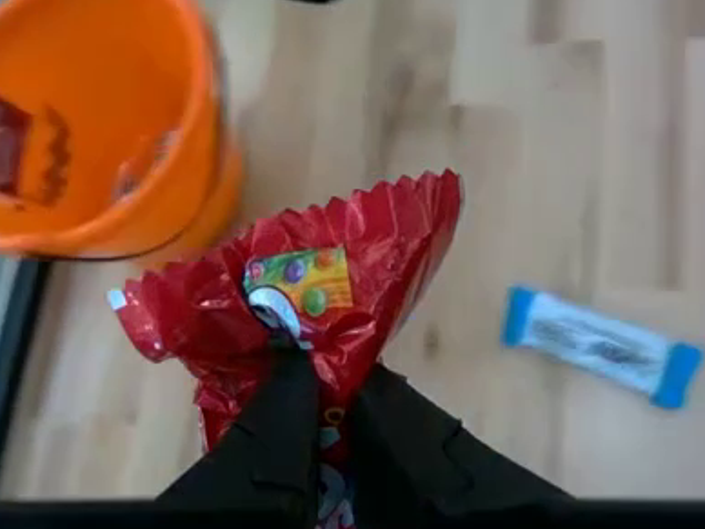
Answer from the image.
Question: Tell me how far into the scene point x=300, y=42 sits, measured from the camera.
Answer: 43.0 centimetres

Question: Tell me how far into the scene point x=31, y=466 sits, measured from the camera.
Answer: 37.6 centimetres

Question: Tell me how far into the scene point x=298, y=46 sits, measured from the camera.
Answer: 43.0 centimetres

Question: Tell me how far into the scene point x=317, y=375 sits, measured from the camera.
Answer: 9.2 centimetres

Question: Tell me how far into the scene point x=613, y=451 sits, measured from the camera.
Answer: 32.4 centimetres

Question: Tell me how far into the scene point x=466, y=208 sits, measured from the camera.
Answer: 37.4 centimetres

